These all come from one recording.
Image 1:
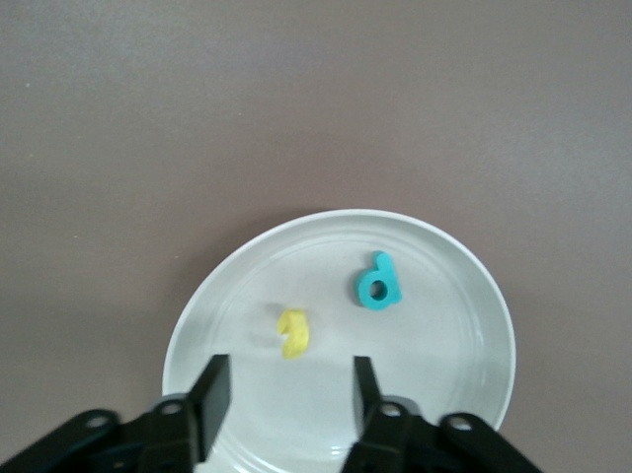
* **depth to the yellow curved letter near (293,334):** 21.4 cm
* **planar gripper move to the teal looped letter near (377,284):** 4.5 cm to the right, 2.6 cm up
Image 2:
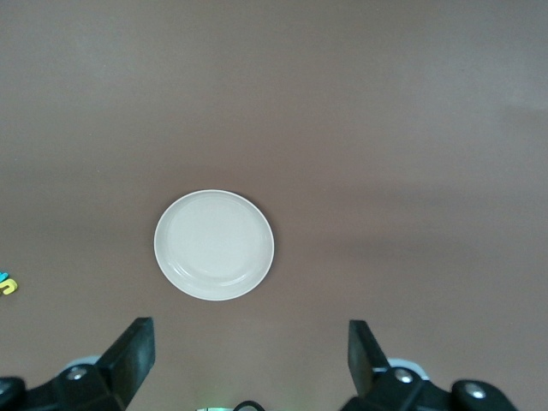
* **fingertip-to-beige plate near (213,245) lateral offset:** 9.3 cm to the left
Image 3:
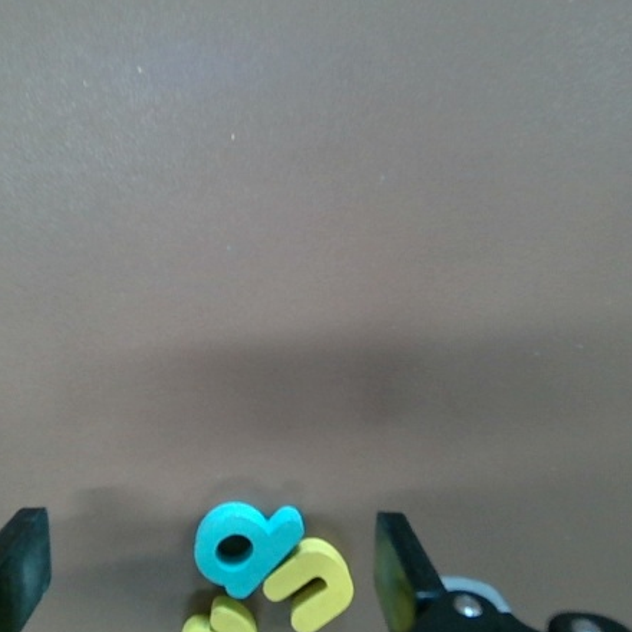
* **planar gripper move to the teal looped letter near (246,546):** 0.9 cm to the right, 0.9 cm down
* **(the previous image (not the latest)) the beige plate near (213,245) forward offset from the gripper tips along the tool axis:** 40.5 cm
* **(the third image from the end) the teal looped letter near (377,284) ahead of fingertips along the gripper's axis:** 6.0 cm
